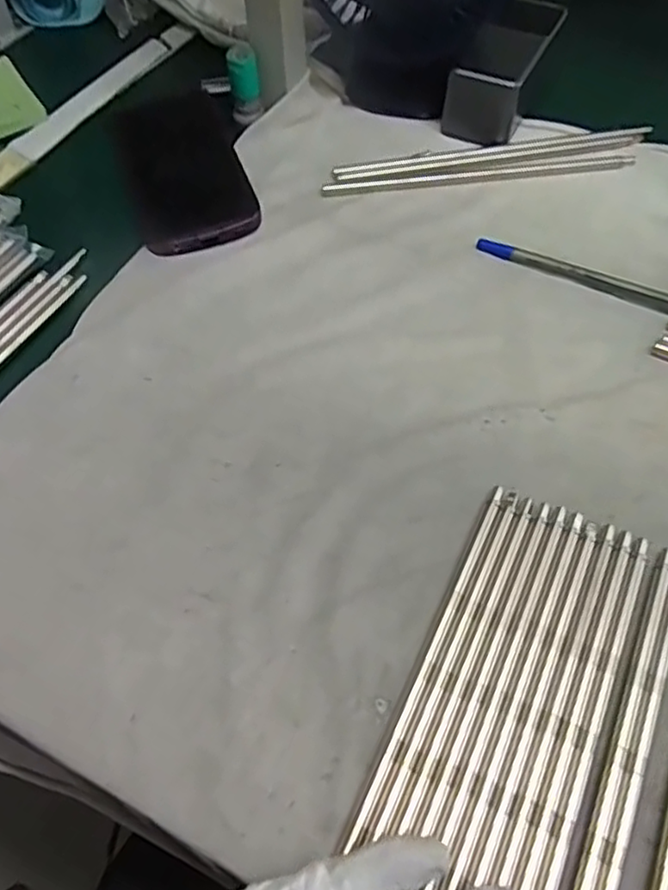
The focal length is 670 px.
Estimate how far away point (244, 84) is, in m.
0.476
